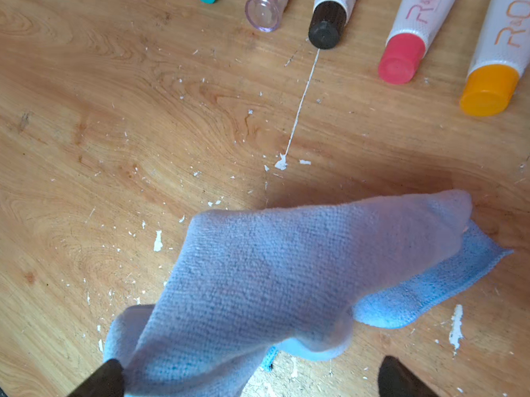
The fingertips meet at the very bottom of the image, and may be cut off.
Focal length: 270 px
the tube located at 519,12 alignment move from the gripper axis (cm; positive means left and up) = [-18.3, 12.6]
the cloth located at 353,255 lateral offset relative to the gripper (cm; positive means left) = -4.6
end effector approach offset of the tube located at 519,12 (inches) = 6.4
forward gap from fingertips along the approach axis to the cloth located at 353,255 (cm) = 4.1
